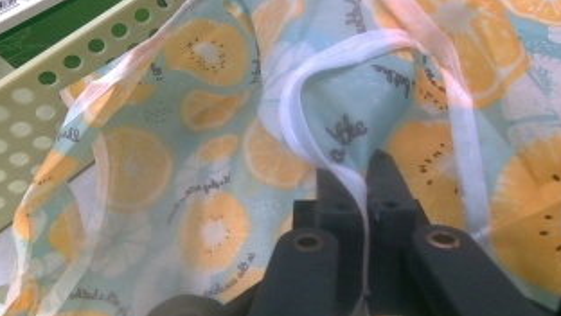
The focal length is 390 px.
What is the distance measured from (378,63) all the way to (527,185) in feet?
0.198

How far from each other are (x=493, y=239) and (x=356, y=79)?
63mm

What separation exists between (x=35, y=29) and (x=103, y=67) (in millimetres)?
36

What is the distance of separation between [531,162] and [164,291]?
171mm

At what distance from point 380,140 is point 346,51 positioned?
1.23 inches

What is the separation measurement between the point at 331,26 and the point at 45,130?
17.6cm

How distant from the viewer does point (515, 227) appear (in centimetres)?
10.7

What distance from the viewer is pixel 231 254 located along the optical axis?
206 mm

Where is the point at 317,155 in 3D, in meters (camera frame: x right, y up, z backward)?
(0.010, 0.001, -0.104)

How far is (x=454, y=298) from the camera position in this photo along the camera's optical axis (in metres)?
0.054

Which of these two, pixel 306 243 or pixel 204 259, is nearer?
pixel 306 243

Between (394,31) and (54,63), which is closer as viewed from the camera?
(394,31)

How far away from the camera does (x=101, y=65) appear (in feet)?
0.737

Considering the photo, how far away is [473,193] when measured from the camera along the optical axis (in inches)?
4.44

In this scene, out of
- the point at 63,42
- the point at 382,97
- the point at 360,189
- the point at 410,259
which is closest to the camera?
the point at 410,259

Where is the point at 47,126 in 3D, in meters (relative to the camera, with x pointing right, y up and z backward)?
(-0.129, 0.018, -0.228)

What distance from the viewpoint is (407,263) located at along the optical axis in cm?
7.4

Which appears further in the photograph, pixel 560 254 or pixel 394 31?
pixel 394 31

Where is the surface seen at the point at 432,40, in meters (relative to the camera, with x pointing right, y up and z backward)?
(0.054, 0.042, -0.133)

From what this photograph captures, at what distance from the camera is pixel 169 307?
6.2 cm

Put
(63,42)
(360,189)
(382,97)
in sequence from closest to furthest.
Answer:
(360,189) → (382,97) → (63,42)

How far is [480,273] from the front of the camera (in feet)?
0.197

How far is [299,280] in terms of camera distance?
6.2 centimetres
